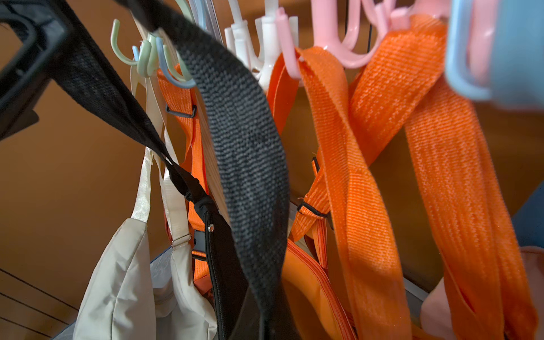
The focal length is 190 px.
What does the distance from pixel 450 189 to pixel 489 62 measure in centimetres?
6.7

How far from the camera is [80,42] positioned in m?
0.10

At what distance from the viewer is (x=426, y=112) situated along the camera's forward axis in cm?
9.1

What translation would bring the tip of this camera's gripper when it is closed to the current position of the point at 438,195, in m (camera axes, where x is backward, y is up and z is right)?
(-0.010, 0.035, 0.095)

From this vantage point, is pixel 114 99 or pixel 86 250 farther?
pixel 86 250

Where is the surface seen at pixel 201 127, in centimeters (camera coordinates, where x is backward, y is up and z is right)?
(-28.1, 5.3, -9.6)

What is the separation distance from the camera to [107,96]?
0.11 metres

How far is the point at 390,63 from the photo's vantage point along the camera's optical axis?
81 millimetres

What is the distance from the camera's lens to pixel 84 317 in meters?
0.28

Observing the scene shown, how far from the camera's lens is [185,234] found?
37.9cm

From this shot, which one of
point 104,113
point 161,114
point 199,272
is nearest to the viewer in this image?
point 104,113

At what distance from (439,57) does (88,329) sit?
1.502 ft

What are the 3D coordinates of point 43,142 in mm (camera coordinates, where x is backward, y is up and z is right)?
(-379, 44, -444)

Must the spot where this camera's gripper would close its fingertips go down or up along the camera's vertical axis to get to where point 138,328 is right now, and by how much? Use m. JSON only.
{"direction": "down", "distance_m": 0.191}

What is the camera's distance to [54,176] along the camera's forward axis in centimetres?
40.6

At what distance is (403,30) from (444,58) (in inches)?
0.72

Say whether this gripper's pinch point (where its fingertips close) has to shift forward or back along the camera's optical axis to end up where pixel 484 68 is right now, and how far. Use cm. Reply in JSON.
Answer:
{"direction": "back", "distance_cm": 3.6}

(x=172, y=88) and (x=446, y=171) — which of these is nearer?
(x=446, y=171)

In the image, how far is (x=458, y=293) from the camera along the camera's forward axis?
0.425ft

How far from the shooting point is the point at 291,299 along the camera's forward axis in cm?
27.9

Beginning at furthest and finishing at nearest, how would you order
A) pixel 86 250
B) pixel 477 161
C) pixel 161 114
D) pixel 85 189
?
pixel 86 250 > pixel 85 189 > pixel 161 114 > pixel 477 161

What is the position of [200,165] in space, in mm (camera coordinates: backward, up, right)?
(-298, 2, -102)

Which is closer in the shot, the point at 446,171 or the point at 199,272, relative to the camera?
the point at 446,171

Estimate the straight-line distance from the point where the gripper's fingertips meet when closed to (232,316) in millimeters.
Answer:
166

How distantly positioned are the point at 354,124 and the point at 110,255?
401 mm

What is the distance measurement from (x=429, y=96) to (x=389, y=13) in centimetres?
3.9

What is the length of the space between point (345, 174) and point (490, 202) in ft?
0.24
